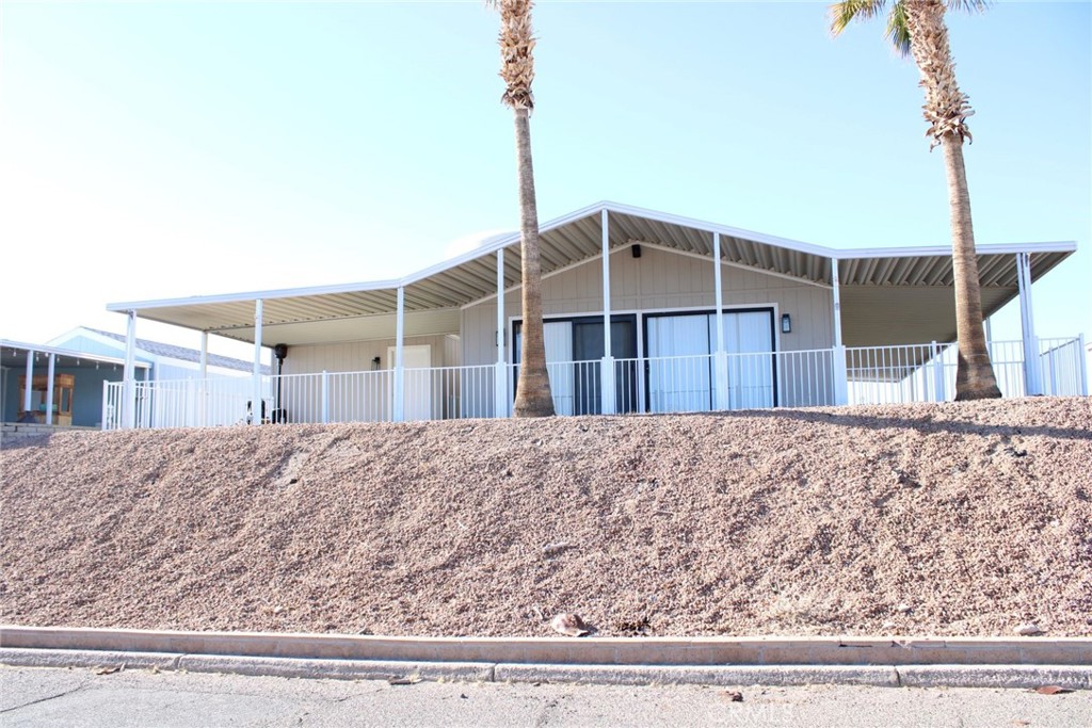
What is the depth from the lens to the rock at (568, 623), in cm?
682.0
